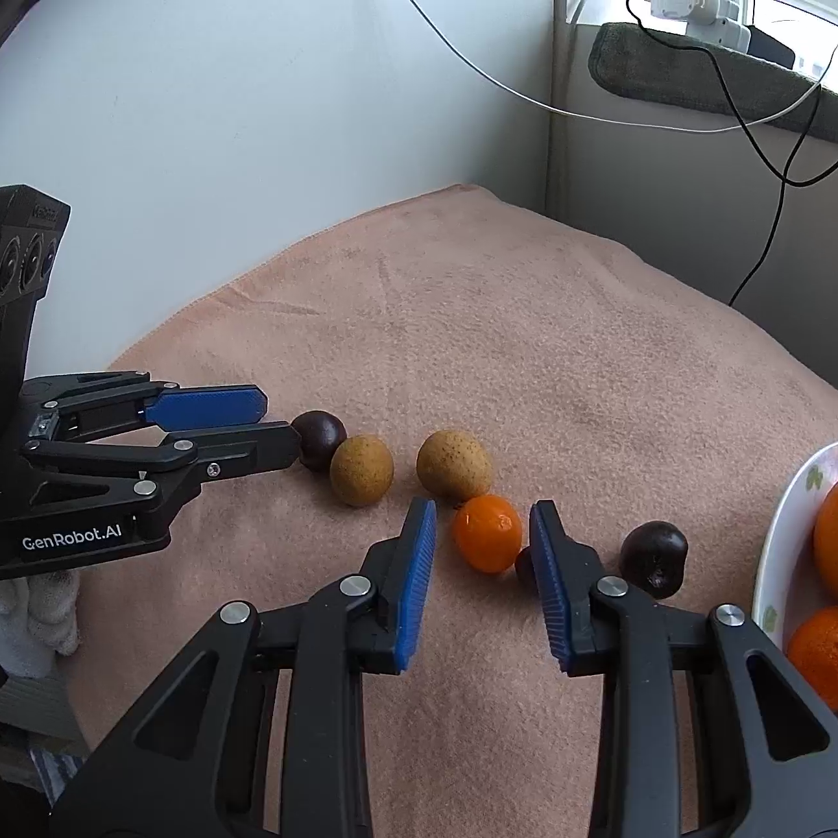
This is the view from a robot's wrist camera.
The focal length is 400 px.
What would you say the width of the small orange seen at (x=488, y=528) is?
Roughly 0.9 inches
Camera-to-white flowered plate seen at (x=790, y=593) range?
Roughly 4.0 inches
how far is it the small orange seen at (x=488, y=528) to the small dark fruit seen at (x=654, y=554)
Roughly 2.2 inches
